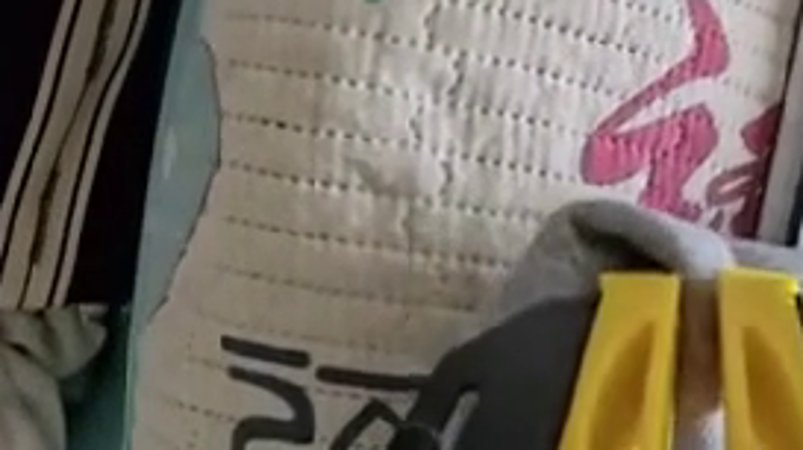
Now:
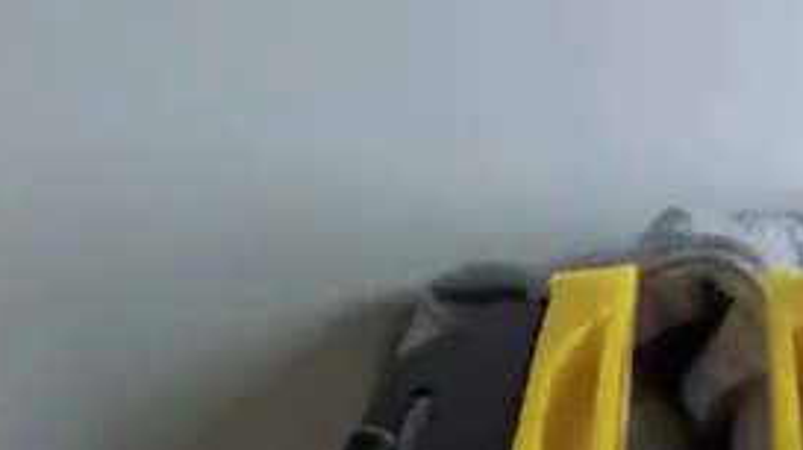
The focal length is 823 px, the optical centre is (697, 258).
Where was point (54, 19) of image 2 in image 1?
out of view
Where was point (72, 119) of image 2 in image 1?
out of view
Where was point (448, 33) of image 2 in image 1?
out of view
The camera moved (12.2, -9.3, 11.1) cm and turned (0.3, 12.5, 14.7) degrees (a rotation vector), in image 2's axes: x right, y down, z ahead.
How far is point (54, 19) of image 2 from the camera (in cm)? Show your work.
In image 1: out of view, so can't triangulate
Estimated depth ≈ 14.0 cm
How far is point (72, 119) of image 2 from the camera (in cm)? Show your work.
In image 1: out of view, so can't triangulate
Estimated depth ≈ 14.4 cm
